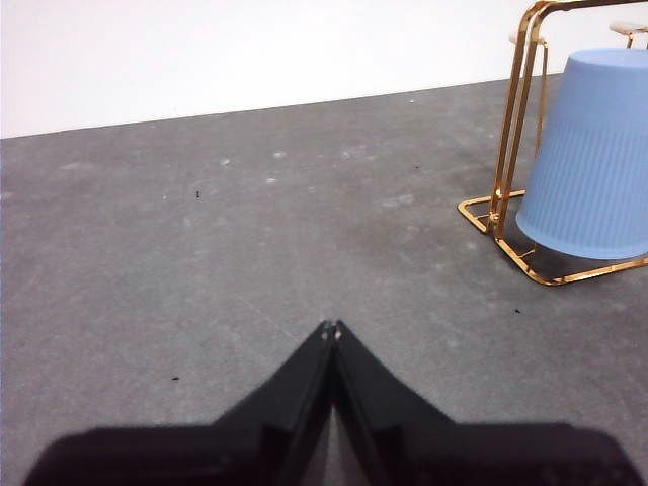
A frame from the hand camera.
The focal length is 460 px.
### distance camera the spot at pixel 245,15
65.9cm from the camera.

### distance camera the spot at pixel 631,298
31.1cm from the camera.

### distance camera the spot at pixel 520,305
31.3cm from the camera.

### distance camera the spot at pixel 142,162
57.2cm from the camera.

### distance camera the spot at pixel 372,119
65.0cm from the camera.

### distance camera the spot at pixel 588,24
74.4cm from the camera.

